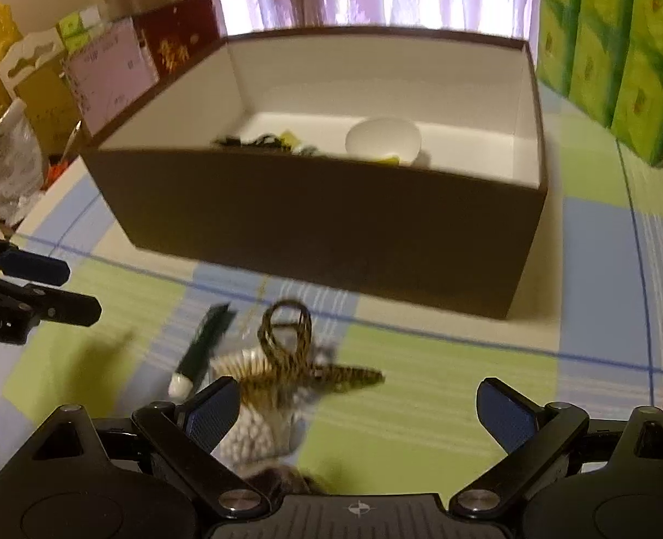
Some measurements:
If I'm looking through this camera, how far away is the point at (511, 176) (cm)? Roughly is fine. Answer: about 36 centimetres
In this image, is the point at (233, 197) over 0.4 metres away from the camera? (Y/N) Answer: N
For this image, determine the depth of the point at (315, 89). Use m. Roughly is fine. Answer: about 0.45 metres
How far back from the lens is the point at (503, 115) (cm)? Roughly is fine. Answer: about 39 centimetres
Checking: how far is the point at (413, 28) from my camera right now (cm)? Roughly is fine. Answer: about 36 centimetres
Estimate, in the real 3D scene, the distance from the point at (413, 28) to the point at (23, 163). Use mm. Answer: about 1181 millimetres
